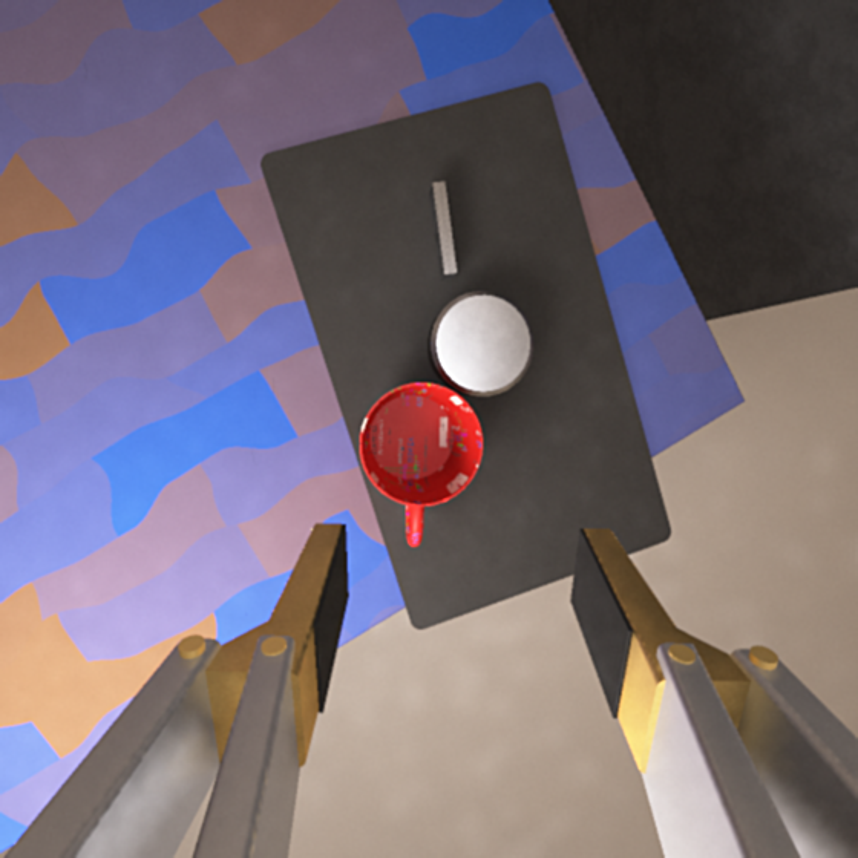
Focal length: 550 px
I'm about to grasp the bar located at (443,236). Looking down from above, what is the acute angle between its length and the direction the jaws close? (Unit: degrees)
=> about 81 deg
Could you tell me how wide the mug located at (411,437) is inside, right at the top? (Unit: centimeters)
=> about 8.7 cm
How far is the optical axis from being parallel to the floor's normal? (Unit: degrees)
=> about 8 deg
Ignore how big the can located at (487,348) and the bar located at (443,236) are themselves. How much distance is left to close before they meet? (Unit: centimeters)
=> about 1.9 cm
